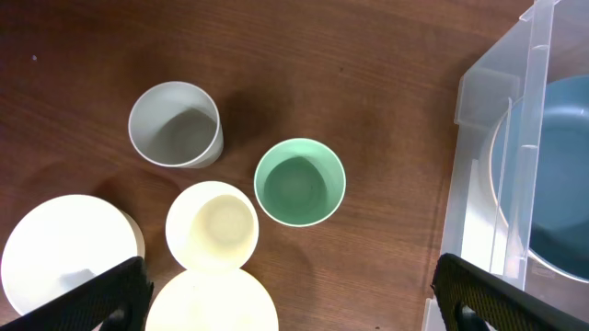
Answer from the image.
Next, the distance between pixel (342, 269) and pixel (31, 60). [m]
0.435 metres.

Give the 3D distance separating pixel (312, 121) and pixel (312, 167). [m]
0.058 metres.

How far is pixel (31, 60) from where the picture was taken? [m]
0.349 metres.

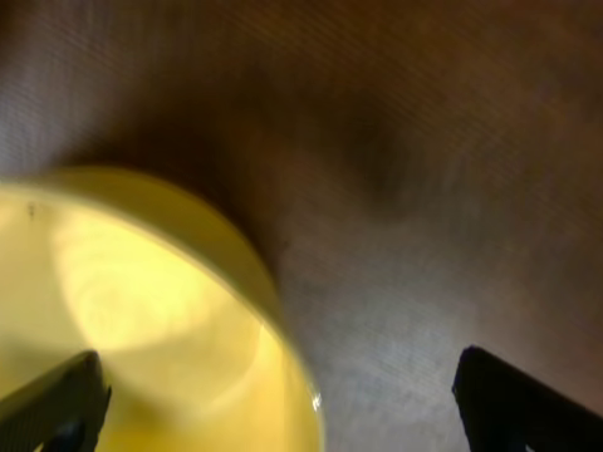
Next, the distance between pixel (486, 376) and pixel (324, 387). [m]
0.070 metres.

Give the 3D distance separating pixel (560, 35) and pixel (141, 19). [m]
0.100 metres.

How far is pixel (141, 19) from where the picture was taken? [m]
0.095 metres.

